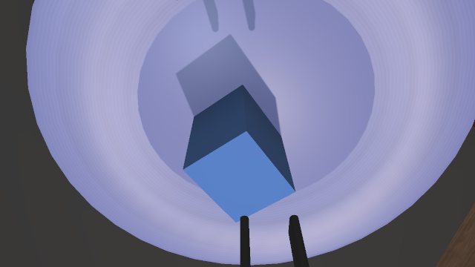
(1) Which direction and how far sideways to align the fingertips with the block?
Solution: Left: 1.2 cm.
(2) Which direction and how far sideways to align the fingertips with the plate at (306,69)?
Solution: Right: 3.0 cm.
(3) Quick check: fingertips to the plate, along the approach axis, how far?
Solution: 10.1 cm.
